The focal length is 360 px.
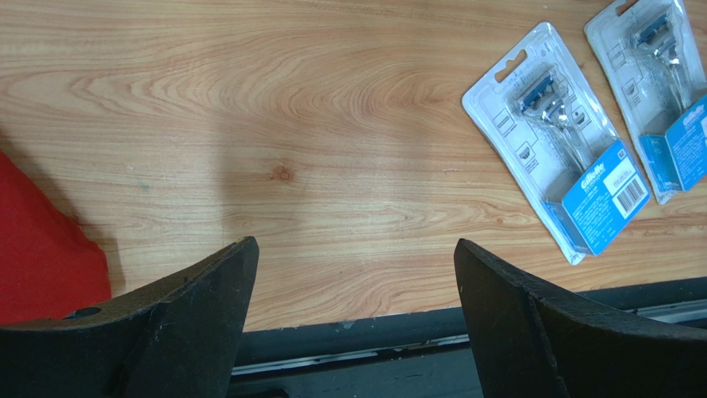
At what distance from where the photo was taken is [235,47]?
23.2cm

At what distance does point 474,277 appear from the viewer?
125mm

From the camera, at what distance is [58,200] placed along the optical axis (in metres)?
0.217

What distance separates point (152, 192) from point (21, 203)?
6.3 cm

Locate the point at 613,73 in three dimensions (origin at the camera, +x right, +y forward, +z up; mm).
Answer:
(224, 312, 114)

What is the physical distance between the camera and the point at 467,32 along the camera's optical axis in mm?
273

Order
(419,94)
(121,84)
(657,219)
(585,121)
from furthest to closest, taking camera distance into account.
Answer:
(657,219) > (585,121) > (419,94) > (121,84)

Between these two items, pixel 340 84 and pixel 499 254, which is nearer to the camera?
pixel 340 84

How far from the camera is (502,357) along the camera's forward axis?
3.93 inches

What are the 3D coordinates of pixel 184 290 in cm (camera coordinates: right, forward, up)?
(-4.3, 8.9, -2.2)

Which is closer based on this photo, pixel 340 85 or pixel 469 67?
pixel 340 85

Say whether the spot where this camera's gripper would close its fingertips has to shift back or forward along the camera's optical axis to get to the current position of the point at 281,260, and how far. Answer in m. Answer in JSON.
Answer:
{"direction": "forward", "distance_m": 0.111}

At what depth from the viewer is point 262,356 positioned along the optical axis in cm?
27.7

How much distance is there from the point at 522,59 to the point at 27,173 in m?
0.352

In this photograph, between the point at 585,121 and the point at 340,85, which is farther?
the point at 585,121

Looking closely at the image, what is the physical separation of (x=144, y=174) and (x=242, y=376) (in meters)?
0.162

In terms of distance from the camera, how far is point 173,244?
0.783ft

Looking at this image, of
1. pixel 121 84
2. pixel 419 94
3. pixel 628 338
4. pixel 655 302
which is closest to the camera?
pixel 628 338

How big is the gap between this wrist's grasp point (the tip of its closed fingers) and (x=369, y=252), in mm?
131

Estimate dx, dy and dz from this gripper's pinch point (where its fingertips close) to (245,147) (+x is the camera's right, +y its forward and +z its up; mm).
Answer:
(-76, 93, 56)

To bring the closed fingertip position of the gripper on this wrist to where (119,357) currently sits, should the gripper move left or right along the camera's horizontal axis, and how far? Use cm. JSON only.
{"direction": "left", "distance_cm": 4.1}

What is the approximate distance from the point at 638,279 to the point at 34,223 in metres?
0.497

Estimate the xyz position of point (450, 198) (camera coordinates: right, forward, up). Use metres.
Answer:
(0.074, 0.290, 0.004)

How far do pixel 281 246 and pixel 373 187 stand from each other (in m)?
0.081

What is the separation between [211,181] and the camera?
240 millimetres

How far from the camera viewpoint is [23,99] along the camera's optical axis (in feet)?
0.674

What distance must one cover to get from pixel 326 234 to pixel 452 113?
0.443 feet
